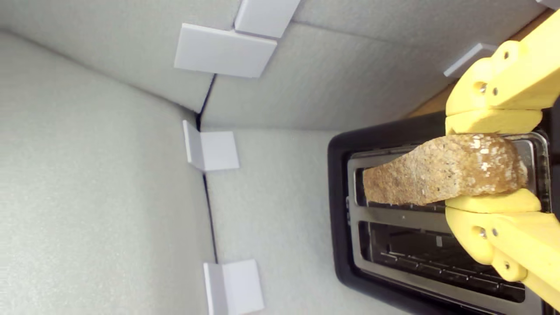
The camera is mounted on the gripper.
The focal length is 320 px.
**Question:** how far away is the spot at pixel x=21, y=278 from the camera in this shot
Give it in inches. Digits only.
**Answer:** 10.1

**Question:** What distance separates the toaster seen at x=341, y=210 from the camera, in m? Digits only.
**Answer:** 0.496

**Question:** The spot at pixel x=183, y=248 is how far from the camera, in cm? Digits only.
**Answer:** 43.1

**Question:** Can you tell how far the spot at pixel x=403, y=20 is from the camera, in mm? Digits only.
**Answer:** 448

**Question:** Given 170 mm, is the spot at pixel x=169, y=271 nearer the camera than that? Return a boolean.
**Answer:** false

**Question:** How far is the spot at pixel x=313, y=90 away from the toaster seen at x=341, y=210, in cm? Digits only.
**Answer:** 21.5

